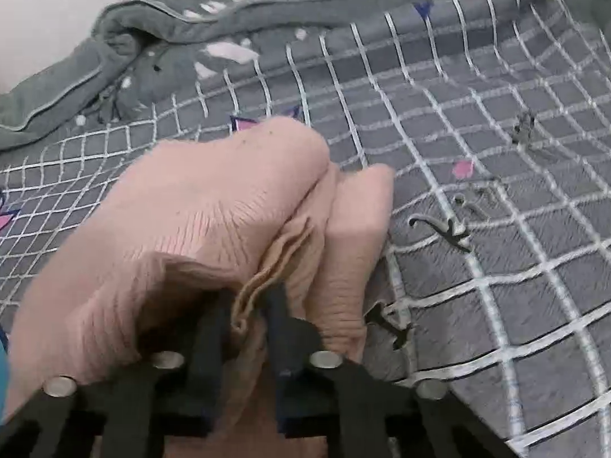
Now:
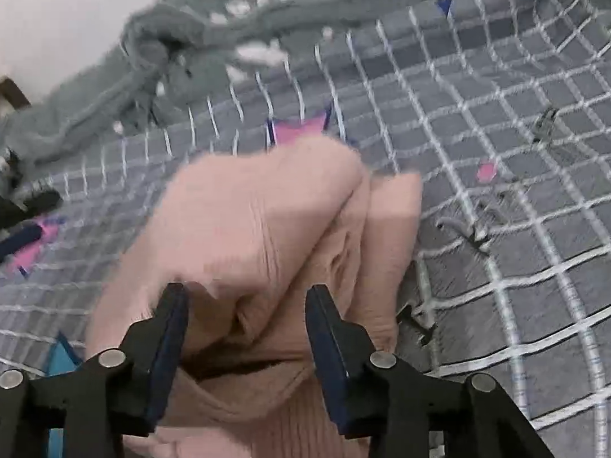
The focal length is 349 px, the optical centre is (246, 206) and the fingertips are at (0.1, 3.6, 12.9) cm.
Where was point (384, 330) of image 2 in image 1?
[350, 330]
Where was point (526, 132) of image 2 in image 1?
[503, 134]
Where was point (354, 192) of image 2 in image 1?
[318, 183]
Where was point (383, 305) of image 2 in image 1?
[349, 302]
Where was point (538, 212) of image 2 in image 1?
[520, 209]
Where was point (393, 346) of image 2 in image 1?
[361, 348]
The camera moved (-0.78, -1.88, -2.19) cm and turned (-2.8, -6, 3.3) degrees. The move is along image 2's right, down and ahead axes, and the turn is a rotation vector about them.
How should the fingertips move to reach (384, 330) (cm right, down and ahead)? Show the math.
Match in image 1: (350, 330)
Lens distortion: too large to triangulate
Depth ≈ 14.4 cm
Right of the camera ≈ 6.4 cm
Down from the camera ≈ 5.7 cm
From the fingertips = (right, down, depth) − fingertips = (6.4, 5.7, 14.4) − (0.1, 3.6, 12.9) = (6.3, 2.1, 1.5) cm
Would closing now pinch that exact spot? no
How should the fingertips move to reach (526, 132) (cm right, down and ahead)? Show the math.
Match in image 1: (503, 134)
Lens distortion: noticeable, but triangulation still works here
Without the rotation = (503, 134) rotated by (2.8, 6, -3.3) degrees = (563, 91)
Disparity in y = 91 − 132 = -41 px
Pixels from centre = 91 − 206 = -115 px
Depth = (focal length × move down − pixels from centre × move ahead) / disparity = (349 × (-1.88) − (-115) × (-2.19)) / (-41) = (-656.12 − 251.85) / (-41) = -907.97 / (-41) = 22.1 cm
Right of the camera ≈ 23.9 cm
Down from the camera ≈ -6.3 cm
From the fingertips = (right, down, depth) − fingertips = (23.9, -6.3, 22.1) − (0.1, 3.6, 12.9) = (23.8, -9.9, 9.2) cm
Would closing now pinch that exact spot? no
